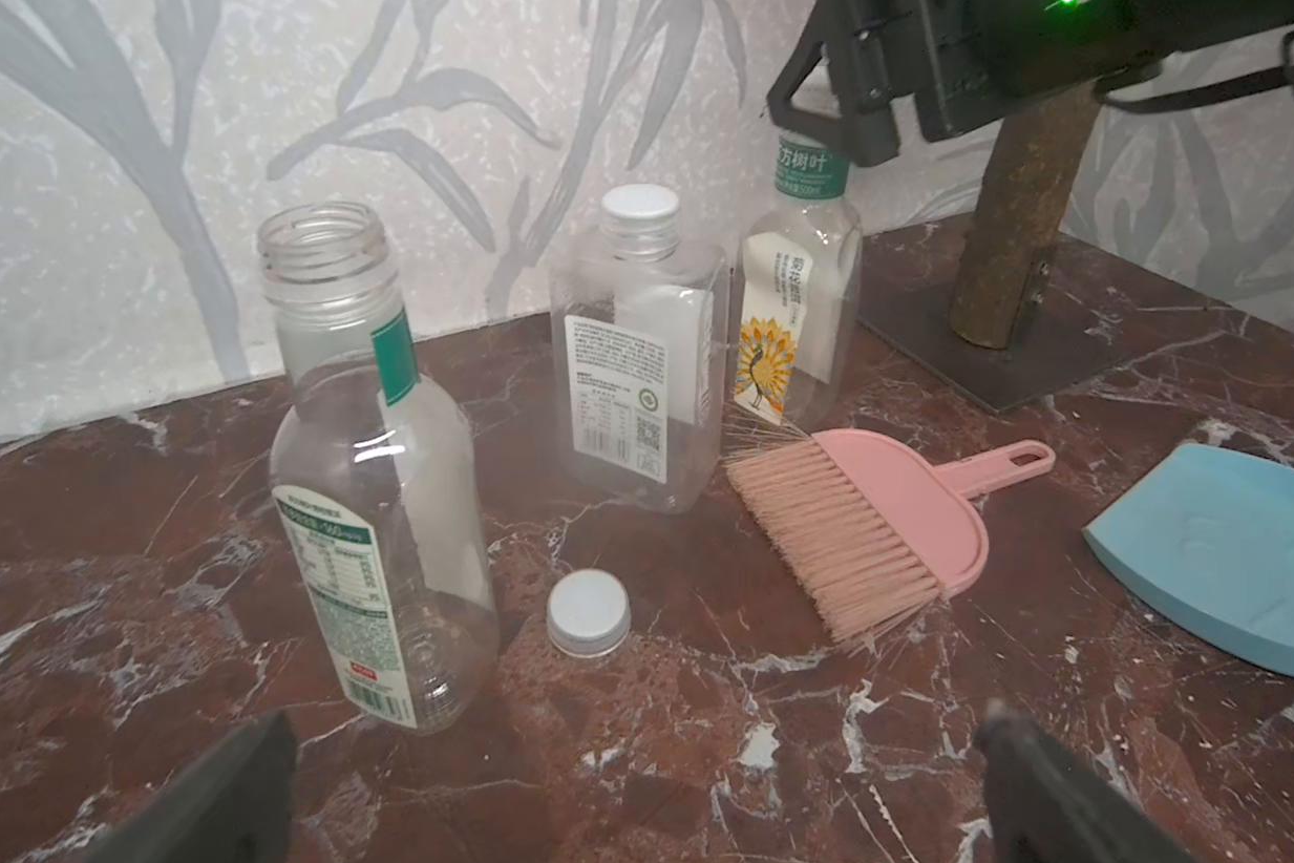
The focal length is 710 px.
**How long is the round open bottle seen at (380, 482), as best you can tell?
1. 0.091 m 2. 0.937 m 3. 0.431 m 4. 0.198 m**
4. 0.198 m

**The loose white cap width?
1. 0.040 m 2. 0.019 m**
1. 0.040 m

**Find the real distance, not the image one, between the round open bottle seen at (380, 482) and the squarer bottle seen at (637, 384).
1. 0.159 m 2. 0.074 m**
1. 0.159 m

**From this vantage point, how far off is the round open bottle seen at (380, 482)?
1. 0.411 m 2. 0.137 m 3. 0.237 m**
3. 0.237 m

